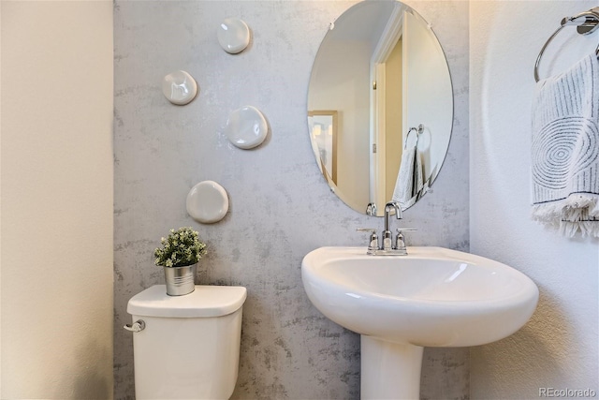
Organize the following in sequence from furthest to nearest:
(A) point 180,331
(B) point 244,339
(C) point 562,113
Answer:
1. (B) point 244,339
2. (A) point 180,331
3. (C) point 562,113

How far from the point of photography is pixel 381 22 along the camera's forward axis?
106cm

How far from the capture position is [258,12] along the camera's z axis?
3.47 ft

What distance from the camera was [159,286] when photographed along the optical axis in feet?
3.29

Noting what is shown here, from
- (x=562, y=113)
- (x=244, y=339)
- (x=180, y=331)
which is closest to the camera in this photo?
(x=562, y=113)

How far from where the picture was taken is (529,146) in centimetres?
79

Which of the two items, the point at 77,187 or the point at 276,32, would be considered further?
the point at 276,32

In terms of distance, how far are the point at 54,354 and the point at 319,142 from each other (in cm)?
106

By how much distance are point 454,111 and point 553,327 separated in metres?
0.76

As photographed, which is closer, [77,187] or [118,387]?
[77,187]

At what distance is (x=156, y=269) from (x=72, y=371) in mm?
370

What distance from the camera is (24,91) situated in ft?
2.38

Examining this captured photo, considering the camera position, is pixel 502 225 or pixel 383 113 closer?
pixel 502 225

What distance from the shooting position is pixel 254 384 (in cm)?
105

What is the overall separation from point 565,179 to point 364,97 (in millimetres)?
659

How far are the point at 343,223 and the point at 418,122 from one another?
0.48 metres

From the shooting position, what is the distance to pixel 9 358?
67 centimetres

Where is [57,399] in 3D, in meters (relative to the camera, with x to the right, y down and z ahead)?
(-0.70, 0.58, 0.80)

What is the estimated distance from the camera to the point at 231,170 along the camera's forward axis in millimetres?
1057

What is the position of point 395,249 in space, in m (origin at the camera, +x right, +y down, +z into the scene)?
(0.33, 0.17, 0.96)

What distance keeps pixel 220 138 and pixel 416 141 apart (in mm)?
751

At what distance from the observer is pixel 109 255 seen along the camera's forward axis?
1040mm

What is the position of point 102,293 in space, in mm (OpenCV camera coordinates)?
(-715, 340, 1002)
